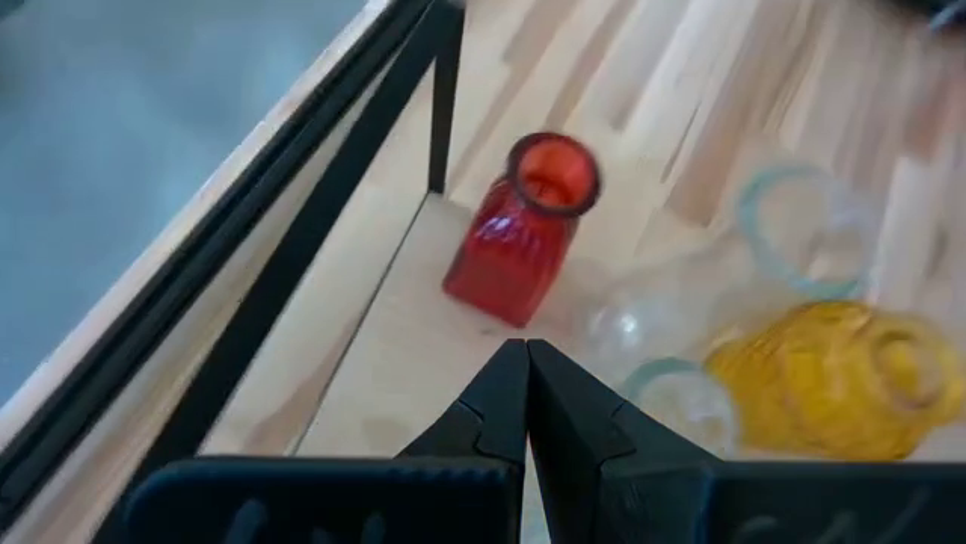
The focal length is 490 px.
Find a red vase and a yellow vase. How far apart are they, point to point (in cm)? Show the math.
Red vase: pixel (504, 269), depth: about 22.7 cm
Yellow vase: pixel (842, 380), depth: about 19.4 cm
Offset across the image: about 14.2 cm
Depth offset = 22.7 - 19.4 = 3.3 cm
Total distance = sqrt(offset across the image^2 + depth offset^2) = sqrt(14.2^2 + 3.3^2) = 14.6 cm
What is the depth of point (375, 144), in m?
0.14
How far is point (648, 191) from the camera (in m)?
0.37
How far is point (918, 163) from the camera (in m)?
0.43
